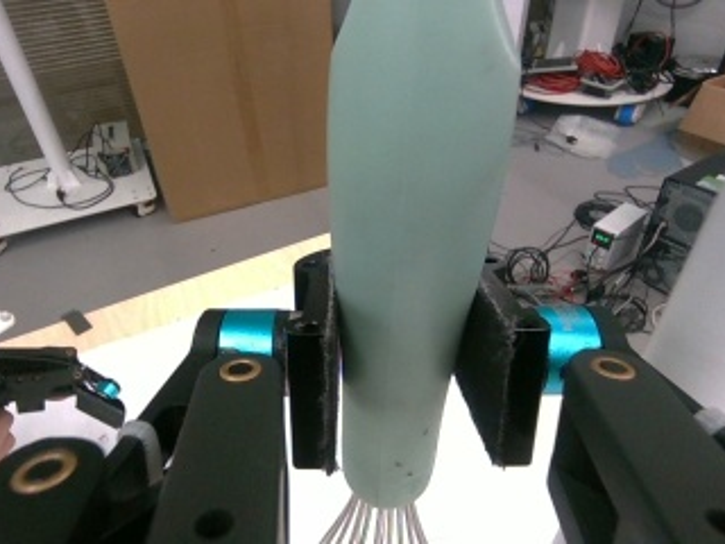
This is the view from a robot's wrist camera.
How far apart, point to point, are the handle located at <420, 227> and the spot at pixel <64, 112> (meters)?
2.582 meters
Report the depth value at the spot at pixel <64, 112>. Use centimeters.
215.4 centimeters
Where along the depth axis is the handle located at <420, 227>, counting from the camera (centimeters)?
7.2 centimeters
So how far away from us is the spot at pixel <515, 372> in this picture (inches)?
3.0 inches
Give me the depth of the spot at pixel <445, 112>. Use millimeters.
63 millimeters
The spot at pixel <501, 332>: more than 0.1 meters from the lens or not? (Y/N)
N
